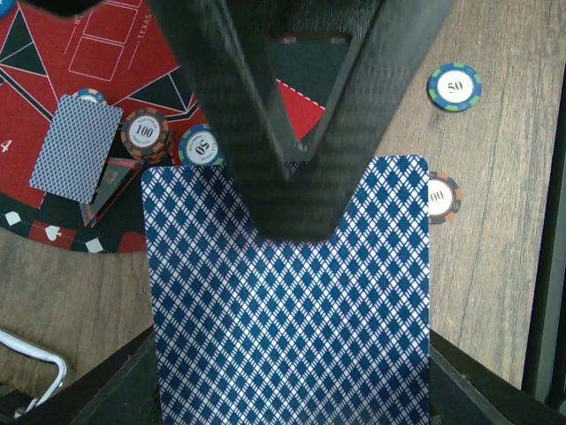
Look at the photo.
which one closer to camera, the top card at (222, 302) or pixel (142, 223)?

the top card at (222, 302)

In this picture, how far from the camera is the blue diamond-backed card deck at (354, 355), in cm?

7.3 cm

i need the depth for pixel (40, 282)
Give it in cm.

29.3 cm

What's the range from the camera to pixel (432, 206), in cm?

26.0 cm

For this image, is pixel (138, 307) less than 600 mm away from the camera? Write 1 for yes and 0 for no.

1

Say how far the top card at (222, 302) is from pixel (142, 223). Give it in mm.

236 mm

